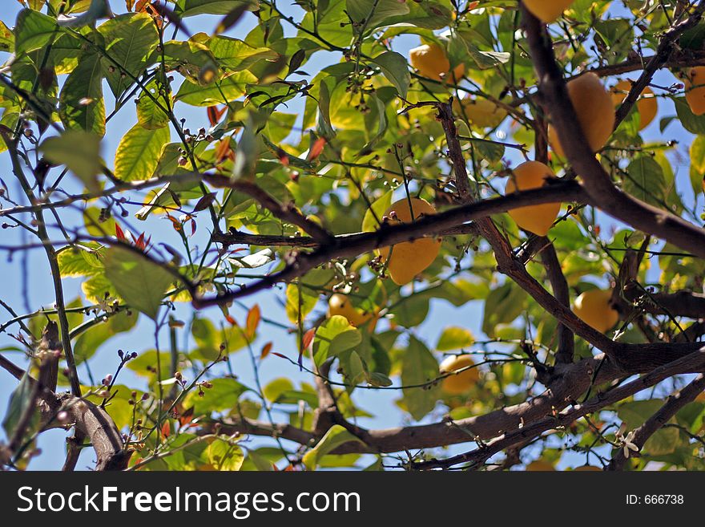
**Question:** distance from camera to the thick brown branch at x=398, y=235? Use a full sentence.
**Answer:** Measured from the camera, the thick brown branch at x=398, y=235 is 0.777 meters away.

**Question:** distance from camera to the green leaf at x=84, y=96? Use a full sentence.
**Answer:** Measured from the camera, the green leaf at x=84, y=96 is 1.015 meters away.

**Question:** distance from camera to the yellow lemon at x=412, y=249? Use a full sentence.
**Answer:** Measured from the camera, the yellow lemon at x=412, y=249 is 1.059 meters away.

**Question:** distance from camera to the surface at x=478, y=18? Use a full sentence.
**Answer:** Measured from the camera, the surface at x=478, y=18 is 1.326 meters away.

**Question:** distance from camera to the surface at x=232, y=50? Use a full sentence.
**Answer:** Measured from the camera, the surface at x=232, y=50 is 1.078 meters away.

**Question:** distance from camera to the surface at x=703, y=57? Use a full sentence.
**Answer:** Measured from the camera, the surface at x=703, y=57 is 1.110 meters away.

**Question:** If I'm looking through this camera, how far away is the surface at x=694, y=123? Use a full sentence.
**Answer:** As far as I can tell, the surface at x=694, y=123 is 1.237 meters from the camera.

